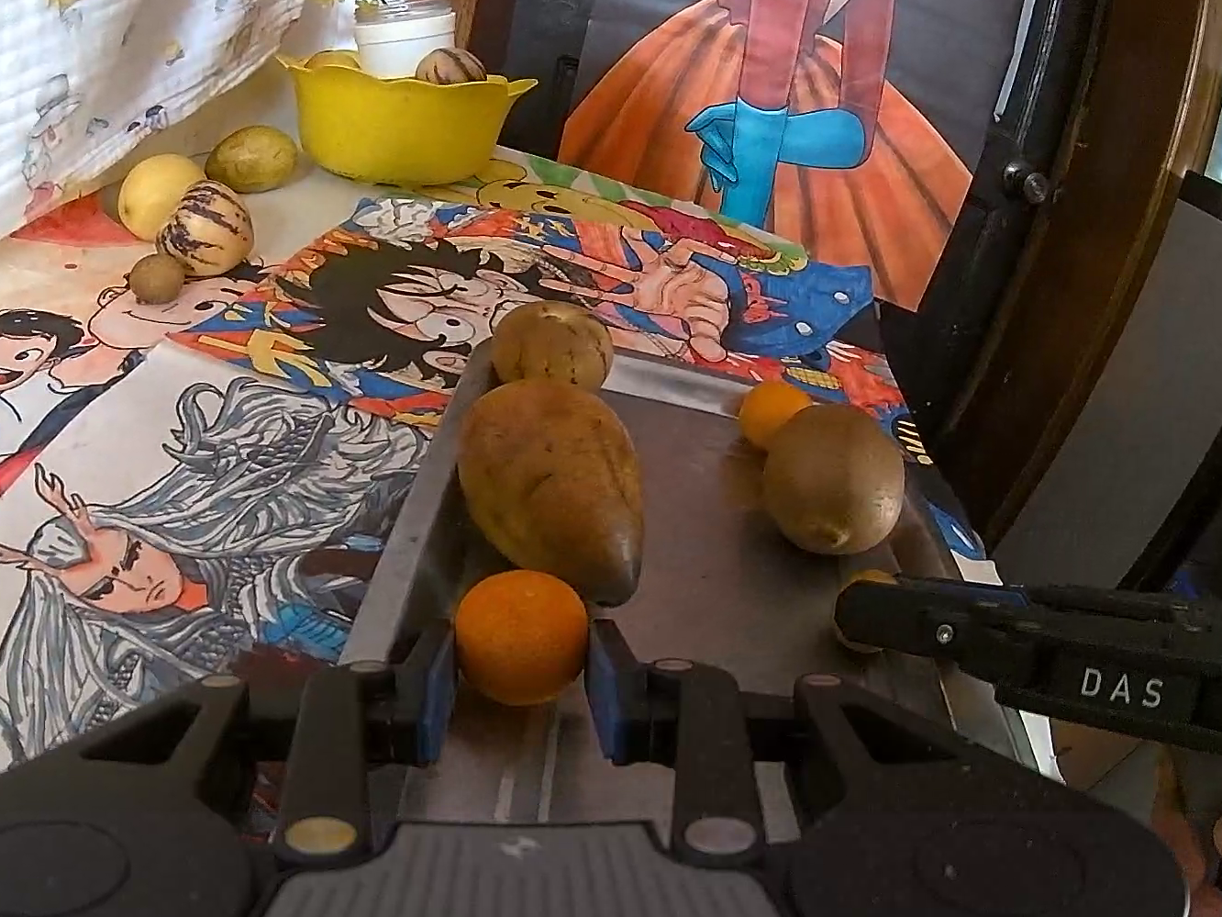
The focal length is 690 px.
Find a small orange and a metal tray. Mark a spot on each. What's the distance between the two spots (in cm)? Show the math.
Small orange: pixel (519, 637), depth: about 13.3 cm
Metal tray: pixel (708, 515), depth: about 24.4 cm
Gap across the image: about 7.0 cm
Depth gap = 24.4 - 13.3 = 11.1 cm
Straight-line distance = sqrt(gap across the image^2 + depth gap^2) = sqrt(7.0^2 + 11.1^2) = 13.1 cm
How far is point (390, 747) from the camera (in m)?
0.096
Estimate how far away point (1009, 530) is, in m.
0.754
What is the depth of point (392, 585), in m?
0.170
